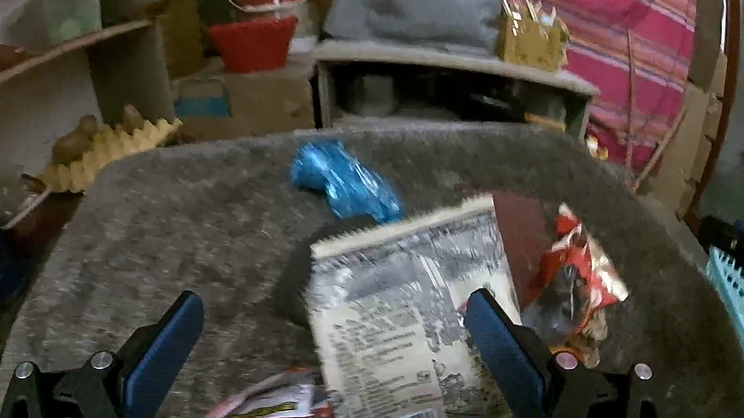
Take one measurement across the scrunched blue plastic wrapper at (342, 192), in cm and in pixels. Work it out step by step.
True size ~ 5.1 cm
Opposite edges: (330, 209), (364, 164)
Size in the image = sqrt((364 - 330)**2 + (209 - 164)**2) = 56 px
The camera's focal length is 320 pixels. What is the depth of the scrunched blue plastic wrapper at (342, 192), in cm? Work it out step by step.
Distance from the camera = focal length * true size / size in the image = 320 * 5.1 / 56 = 29.1 cm
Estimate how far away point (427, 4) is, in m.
0.68
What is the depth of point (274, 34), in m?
0.67
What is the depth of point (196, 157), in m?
0.38
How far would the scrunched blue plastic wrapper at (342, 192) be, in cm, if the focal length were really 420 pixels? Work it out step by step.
Distance from the camera = focal length * true size / size in the image = 420 * 5.1 / 56 = 38.2 cm
